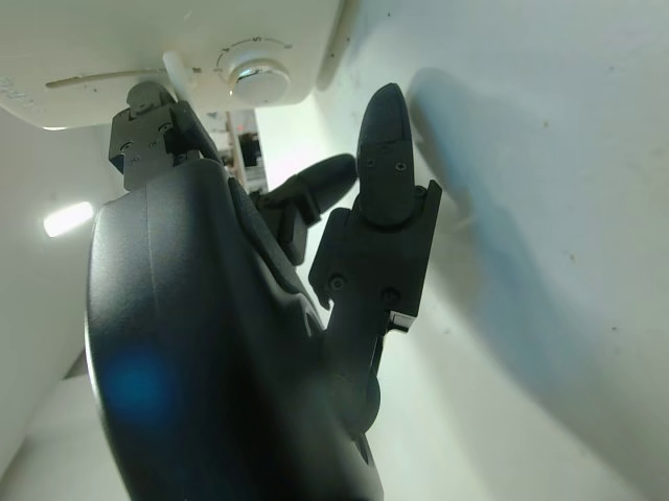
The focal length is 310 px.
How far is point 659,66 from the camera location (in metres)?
0.050
